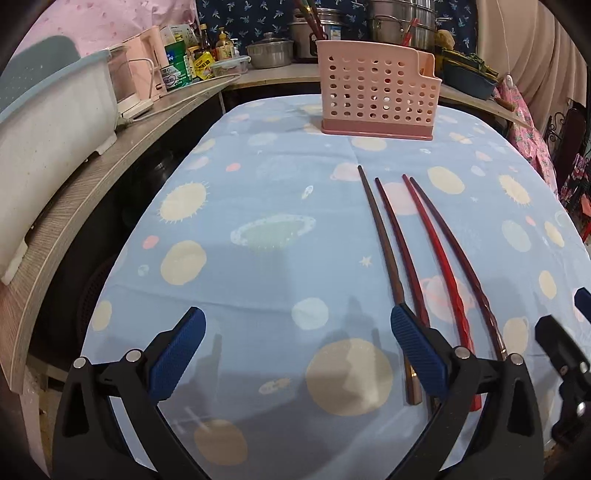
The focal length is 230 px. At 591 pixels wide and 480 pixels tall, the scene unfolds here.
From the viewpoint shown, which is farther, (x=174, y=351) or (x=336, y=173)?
(x=336, y=173)

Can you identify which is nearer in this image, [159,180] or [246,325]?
[246,325]

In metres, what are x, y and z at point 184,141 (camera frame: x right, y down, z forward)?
(-0.296, -0.260, 0.508)

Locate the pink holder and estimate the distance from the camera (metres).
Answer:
[376,88], 0.245 metres

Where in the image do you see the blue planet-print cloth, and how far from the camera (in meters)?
(258, 229), 0.199 meters

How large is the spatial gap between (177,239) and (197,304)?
78mm

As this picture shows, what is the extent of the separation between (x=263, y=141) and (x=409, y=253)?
0.827 feet

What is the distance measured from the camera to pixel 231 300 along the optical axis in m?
0.16

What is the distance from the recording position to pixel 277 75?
53.8 centimetres

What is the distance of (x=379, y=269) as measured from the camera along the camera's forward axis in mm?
163

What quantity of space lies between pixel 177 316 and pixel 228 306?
44mm

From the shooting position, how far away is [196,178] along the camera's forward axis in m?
0.27

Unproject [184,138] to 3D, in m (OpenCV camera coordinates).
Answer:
(-0.295, -0.266, 0.503)

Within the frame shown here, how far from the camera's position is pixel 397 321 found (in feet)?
0.33

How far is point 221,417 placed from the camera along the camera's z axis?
0.10 m

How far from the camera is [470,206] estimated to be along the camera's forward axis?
195 millimetres

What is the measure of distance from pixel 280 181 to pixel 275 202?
0.111 ft

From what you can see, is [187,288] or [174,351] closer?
[174,351]

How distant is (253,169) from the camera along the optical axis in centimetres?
26.2
